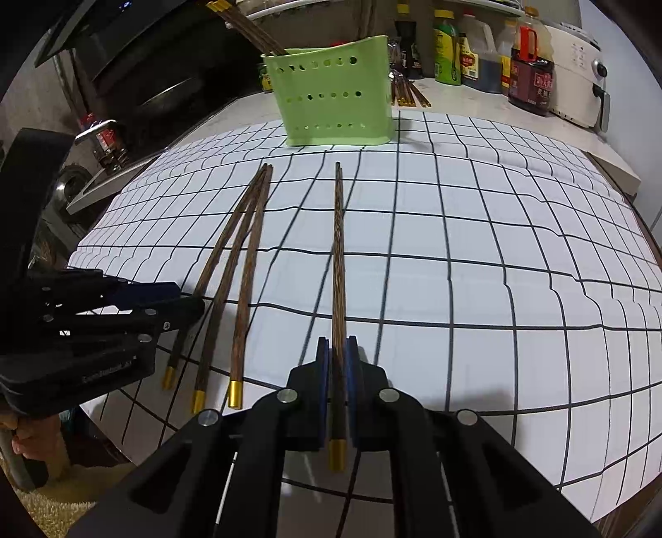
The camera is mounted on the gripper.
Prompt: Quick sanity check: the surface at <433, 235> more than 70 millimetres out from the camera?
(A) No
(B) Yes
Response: B

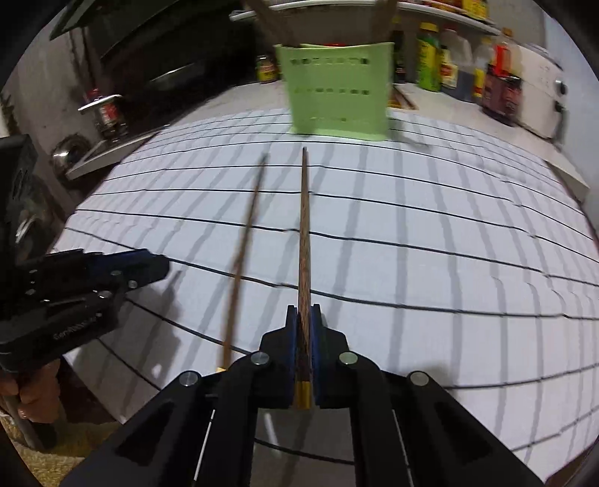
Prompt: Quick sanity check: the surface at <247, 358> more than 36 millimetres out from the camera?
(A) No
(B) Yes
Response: B

